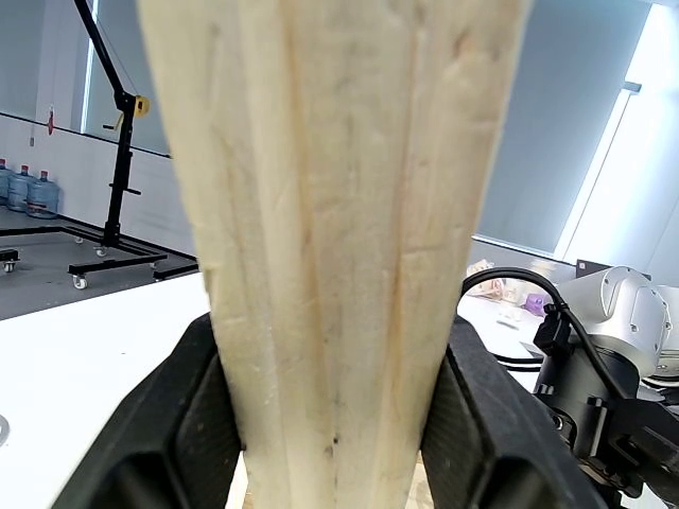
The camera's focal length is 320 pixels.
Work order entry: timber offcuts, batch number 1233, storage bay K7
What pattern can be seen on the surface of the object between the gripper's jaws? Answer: lengthwise wood grain
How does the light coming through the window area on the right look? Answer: very bright and washed out
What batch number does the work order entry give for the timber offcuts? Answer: batch number 1233
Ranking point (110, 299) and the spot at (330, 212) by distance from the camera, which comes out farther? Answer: point (110, 299)
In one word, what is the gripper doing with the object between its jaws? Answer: gripping
